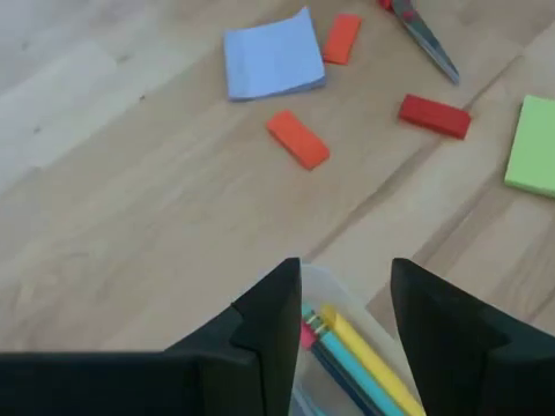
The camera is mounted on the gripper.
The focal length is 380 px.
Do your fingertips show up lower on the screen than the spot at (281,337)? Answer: No.
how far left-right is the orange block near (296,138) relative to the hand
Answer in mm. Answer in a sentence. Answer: That's 23 mm to the left.
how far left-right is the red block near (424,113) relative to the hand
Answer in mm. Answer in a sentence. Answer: That's 68 mm to the right.
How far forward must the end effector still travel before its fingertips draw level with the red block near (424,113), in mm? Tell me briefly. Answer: 178 mm forward.
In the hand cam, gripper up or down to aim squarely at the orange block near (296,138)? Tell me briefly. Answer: Up in the wrist-cam view.
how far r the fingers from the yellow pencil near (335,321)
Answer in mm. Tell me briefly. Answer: 104 mm away.
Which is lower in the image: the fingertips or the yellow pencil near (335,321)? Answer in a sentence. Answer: The yellow pencil near (335,321) is lower in the image.
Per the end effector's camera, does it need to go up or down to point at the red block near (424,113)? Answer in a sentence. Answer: Nudge it up.
